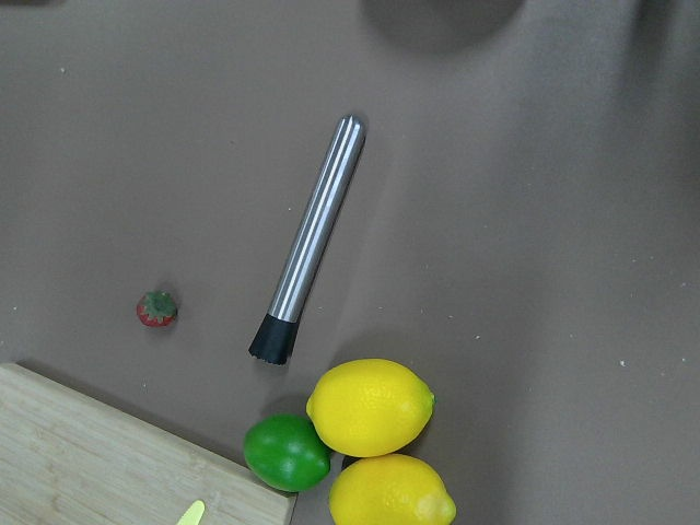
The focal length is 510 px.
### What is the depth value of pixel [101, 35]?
~51 cm.

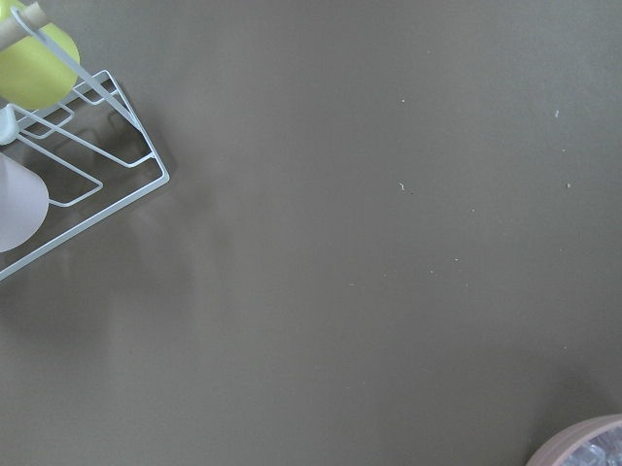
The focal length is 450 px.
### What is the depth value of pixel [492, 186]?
~43 cm.

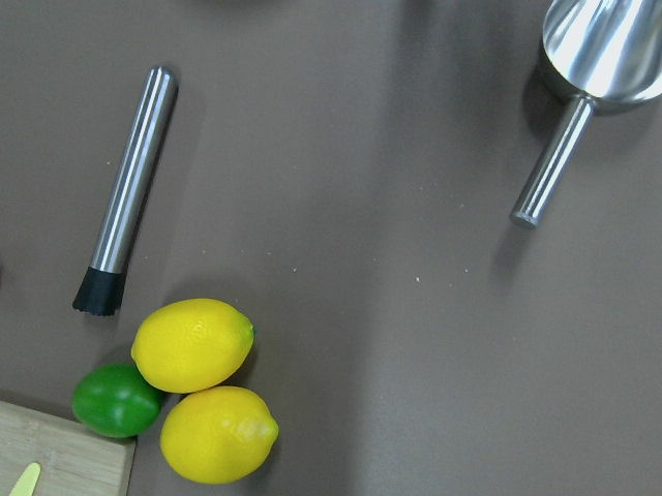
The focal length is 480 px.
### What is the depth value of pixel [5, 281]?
~42 cm.

